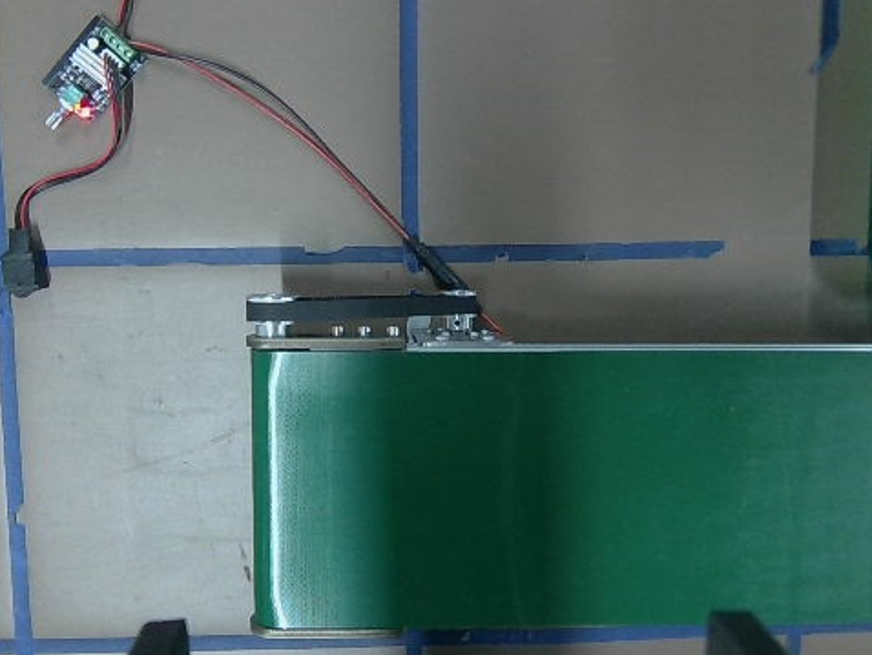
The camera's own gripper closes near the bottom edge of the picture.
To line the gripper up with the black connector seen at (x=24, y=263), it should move 21.2cm left and 6.0cm up.
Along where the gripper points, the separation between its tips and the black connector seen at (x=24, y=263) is 32.2cm.
